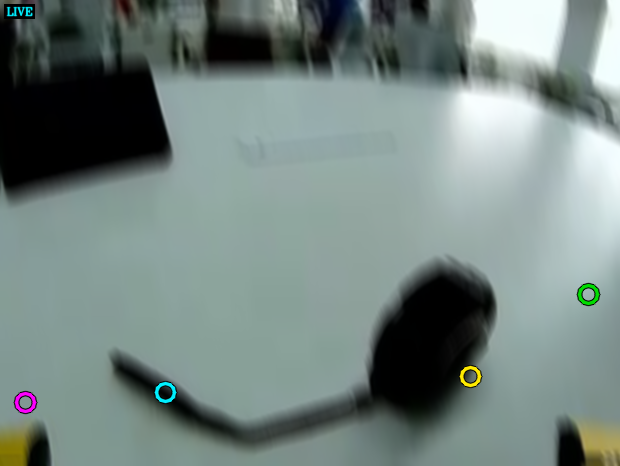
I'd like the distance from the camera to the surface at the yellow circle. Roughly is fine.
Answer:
I'd say 28 cm.
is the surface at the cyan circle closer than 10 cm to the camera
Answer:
Nope
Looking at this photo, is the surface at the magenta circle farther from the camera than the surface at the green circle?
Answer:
Nope
